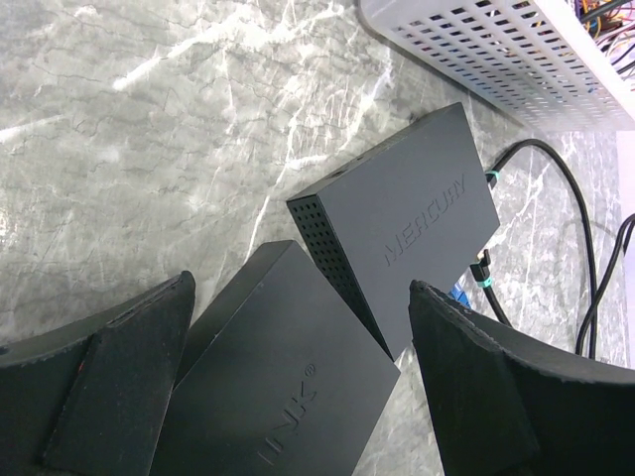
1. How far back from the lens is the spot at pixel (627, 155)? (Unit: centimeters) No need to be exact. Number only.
69
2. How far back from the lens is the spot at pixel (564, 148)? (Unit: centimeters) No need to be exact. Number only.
49
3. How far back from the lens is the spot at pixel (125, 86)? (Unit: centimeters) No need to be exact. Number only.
15
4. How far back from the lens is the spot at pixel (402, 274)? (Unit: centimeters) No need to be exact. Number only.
21
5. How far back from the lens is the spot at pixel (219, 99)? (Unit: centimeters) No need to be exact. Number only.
18
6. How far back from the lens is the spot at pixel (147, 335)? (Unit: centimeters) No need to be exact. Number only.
11
